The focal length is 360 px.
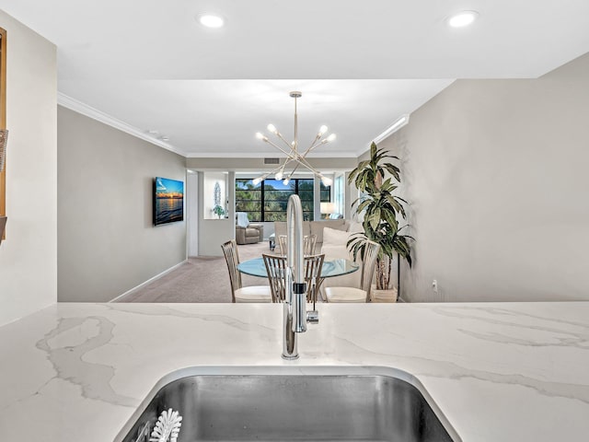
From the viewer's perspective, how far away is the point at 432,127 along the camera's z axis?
12.2ft

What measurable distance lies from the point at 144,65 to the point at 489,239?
2551 millimetres

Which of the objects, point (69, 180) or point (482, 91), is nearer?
point (482, 91)

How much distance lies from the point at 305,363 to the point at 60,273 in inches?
140

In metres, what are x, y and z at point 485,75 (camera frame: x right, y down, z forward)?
(1.14, -0.87, 2.15)

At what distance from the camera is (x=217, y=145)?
6617mm

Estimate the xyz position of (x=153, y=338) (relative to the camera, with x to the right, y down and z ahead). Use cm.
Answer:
(-44, 37, 113)

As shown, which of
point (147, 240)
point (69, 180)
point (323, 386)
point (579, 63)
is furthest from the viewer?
point (147, 240)

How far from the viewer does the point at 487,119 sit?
266 cm

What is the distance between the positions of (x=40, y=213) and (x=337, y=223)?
639 centimetres

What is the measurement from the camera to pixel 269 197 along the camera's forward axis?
518 inches

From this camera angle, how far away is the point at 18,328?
1238 mm

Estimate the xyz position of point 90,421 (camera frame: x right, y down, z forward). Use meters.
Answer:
(-0.39, 0.38, 0.69)

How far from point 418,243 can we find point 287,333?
3432 mm

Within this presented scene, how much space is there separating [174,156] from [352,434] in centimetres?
677

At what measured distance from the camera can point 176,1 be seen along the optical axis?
1.38m

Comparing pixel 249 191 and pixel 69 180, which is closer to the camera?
pixel 69 180

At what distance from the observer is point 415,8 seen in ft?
4.68

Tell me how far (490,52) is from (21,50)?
6.98 feet

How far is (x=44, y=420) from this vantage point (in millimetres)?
691

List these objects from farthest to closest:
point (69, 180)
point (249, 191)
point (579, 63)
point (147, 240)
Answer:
point (249, 191) > point (147, 240) > point (69, 180) > point (579, 63)

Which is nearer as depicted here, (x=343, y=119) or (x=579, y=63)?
(x=579, y=63)

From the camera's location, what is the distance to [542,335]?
3.81ft
